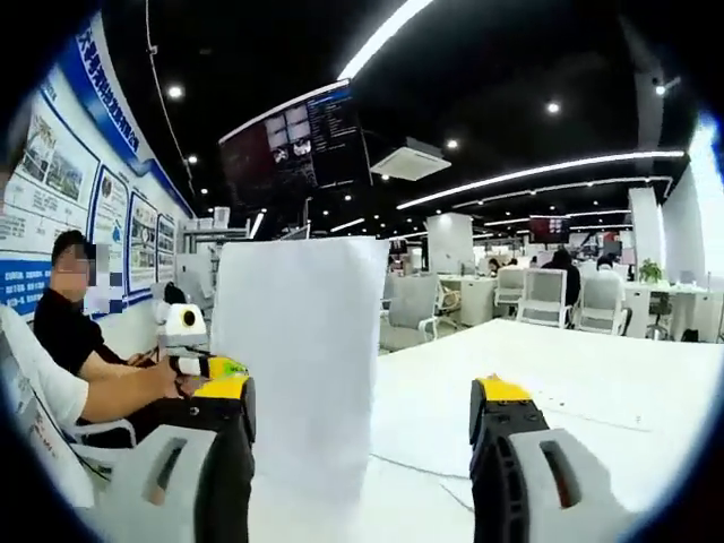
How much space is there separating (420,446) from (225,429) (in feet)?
1.07

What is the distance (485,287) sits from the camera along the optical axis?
3.34 metres

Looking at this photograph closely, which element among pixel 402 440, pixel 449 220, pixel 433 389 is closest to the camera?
pixel 402 440

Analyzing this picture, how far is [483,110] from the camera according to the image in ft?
7.07

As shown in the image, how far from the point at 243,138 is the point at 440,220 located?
5635 mm

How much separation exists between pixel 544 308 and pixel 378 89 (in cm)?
275.3

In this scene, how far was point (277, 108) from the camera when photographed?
2.027 feet

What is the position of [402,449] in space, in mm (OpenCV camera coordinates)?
(59, 260, 279)

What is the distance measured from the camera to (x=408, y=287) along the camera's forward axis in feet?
7.20

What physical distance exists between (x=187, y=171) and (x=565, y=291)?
5.40 meters

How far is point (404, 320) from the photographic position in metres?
2.11

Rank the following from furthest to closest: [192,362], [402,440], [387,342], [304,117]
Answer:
[387,342]
[304,117]
[402,440]
[192,362]

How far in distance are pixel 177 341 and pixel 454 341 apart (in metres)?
0.79

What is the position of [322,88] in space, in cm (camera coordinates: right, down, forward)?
(-12.0, -56.4, 55.4)

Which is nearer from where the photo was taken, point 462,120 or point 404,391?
point 404,391

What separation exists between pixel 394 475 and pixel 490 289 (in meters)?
3.70

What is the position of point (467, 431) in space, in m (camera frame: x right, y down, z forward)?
(0.171, 0.256, 0.297)

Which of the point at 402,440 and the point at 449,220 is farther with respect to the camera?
the point at 449,220

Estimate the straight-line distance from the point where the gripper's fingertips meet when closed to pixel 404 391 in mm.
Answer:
394

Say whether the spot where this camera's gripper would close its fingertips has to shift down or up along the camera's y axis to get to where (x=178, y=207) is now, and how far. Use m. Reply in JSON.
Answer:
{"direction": "up", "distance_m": 1.285}

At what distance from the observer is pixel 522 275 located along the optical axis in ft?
9.60

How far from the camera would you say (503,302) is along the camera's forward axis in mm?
3125

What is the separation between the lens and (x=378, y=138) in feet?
9.87

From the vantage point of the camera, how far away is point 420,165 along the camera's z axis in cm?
315.4

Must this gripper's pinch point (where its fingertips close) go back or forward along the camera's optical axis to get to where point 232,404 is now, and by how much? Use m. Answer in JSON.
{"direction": "back", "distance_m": 0.049}

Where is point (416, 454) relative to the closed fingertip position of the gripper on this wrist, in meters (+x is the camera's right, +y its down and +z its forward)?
(0.067, 0.204, 0.137)
